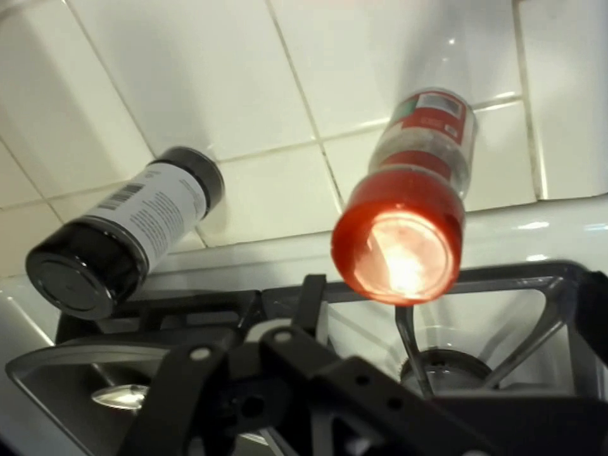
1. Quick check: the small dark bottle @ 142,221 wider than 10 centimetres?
no
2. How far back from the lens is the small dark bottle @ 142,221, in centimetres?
23.4 centimetres
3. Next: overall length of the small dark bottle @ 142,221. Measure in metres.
0.115 metres
